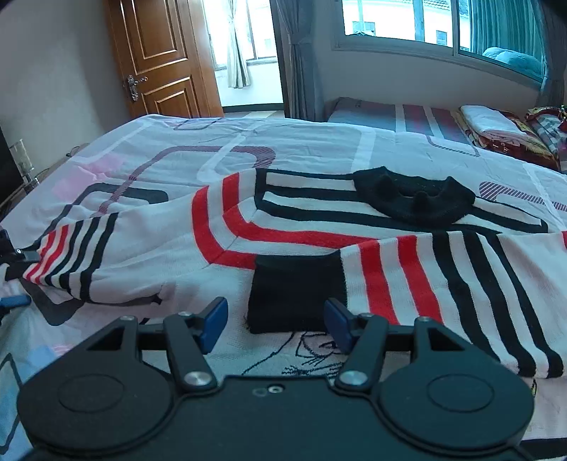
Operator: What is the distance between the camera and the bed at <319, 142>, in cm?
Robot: I'd say 41.0 cm.
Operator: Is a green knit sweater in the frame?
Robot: Nope.
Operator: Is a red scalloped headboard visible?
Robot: Nope.
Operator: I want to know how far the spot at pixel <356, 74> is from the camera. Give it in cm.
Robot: The depth is 146.8 cm.
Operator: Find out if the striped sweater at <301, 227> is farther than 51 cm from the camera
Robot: Nope.
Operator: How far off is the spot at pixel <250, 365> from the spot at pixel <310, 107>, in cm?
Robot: I'd say 179.0 cm.
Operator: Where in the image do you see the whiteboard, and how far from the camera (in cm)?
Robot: I can't answer that: there isn't a whiteboard in the photo.
